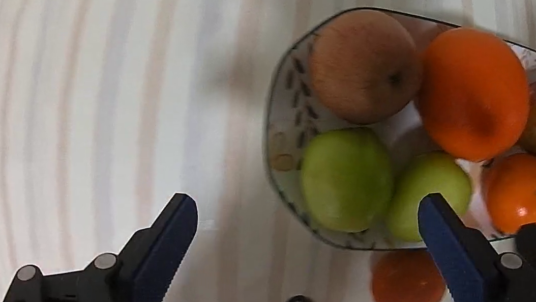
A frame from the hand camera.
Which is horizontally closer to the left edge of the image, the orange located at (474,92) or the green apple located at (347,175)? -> The green apple.
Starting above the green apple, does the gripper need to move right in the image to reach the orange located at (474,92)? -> Yes.
